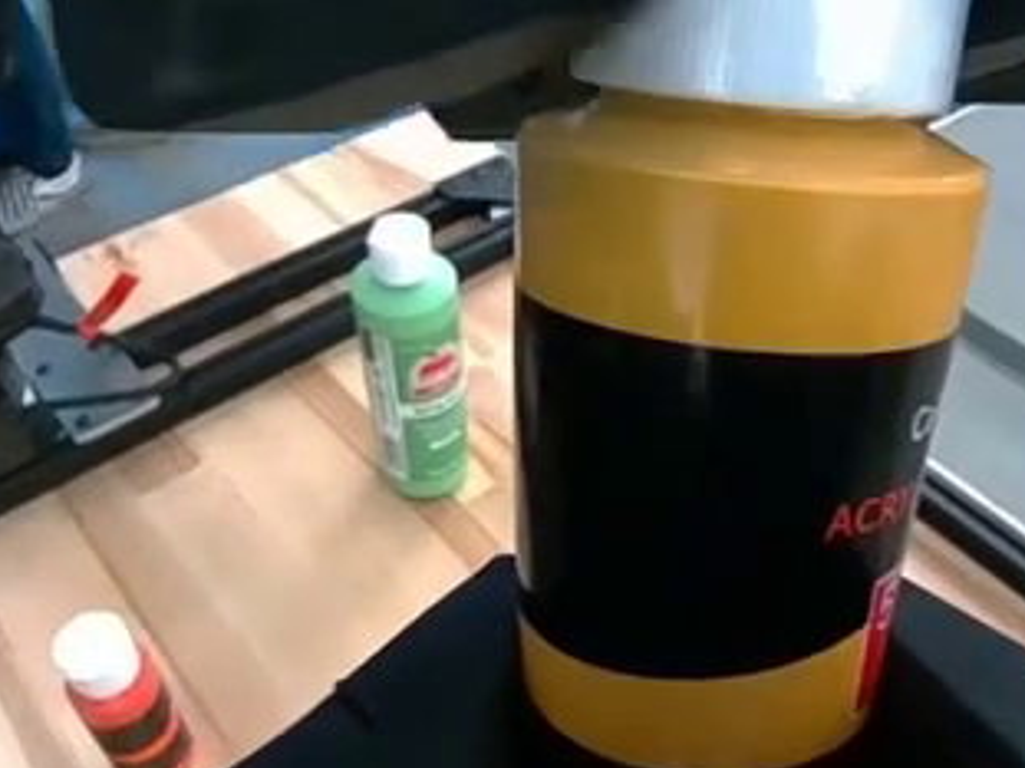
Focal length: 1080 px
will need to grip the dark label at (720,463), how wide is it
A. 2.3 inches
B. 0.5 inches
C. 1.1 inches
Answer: C
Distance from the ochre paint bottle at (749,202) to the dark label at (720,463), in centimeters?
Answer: 1.7 centimeters
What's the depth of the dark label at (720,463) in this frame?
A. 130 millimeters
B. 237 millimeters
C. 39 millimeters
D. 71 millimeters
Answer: D
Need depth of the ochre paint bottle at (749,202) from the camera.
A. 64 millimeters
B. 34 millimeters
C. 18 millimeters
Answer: A
